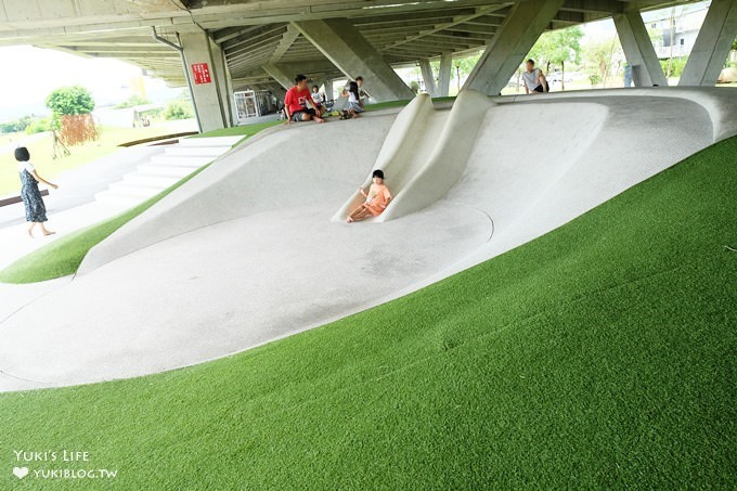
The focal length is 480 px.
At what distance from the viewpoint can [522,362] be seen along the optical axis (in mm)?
2430

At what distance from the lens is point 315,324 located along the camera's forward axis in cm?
491

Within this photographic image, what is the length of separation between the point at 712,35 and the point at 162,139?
2836cm

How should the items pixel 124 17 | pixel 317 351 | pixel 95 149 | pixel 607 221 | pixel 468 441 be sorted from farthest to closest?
pixel 95 149
pixel 124 17
pixel 607 221
pixel 317 351
pixel 468 441

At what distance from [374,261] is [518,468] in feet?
15.5

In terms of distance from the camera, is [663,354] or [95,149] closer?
[663,354]

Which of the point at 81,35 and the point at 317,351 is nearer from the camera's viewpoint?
the point at 317,351

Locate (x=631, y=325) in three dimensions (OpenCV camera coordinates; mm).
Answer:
(1373, 419, 2502)

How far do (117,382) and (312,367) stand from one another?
1.91m

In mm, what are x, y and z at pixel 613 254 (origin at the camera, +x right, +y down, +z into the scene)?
(1738, 61, 3391)

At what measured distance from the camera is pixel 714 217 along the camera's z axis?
347cm

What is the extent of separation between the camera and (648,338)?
2.38 m

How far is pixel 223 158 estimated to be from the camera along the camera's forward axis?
436 inches

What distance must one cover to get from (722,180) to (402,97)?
1505 cm

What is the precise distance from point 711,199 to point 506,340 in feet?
7.92

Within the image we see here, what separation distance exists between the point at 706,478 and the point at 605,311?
1121 mm

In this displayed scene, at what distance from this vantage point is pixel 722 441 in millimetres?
1777

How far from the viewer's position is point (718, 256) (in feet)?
9.69

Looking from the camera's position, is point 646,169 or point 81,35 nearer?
point 646,169

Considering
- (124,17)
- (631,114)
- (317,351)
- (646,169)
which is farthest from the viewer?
(124,17)

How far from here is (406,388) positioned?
252cm

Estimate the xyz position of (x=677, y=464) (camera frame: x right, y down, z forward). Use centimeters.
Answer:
(112, 79, 173)

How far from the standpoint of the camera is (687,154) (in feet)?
16.5
